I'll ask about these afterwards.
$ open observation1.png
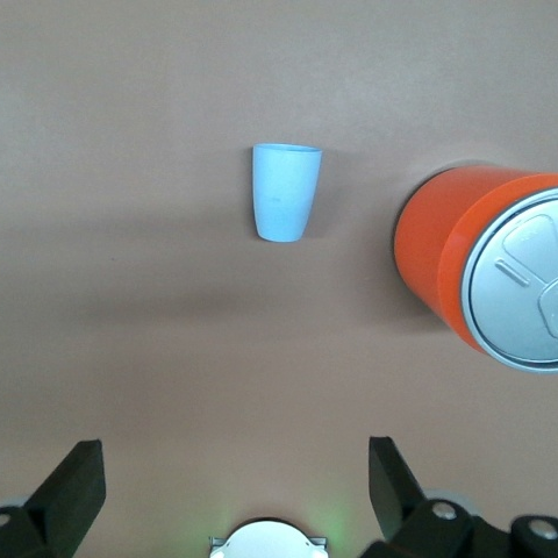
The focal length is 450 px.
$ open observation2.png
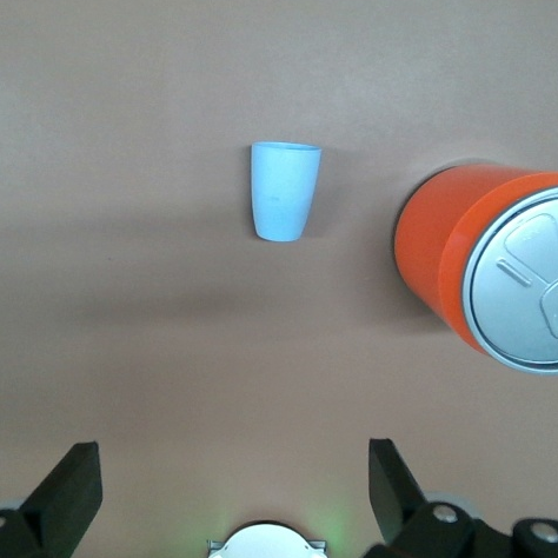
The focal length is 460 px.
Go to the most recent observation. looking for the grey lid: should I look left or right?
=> Right.
